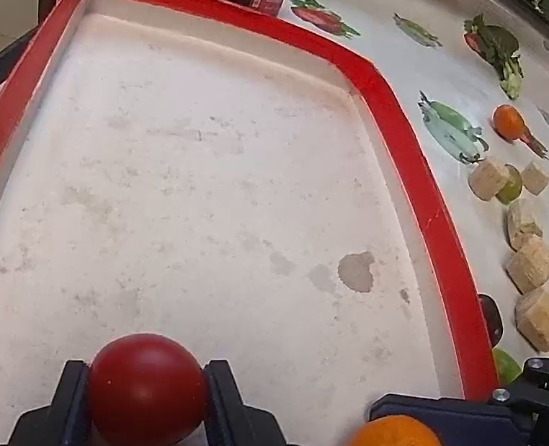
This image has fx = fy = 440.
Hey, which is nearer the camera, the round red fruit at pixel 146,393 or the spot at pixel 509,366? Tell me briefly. The round red fruit at pixel 146,393 is closer.
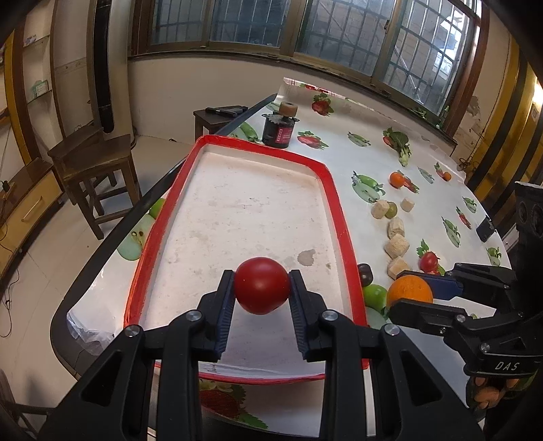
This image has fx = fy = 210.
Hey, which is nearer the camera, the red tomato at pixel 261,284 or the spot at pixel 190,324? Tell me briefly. The spot at pixel 190,324 is closer.
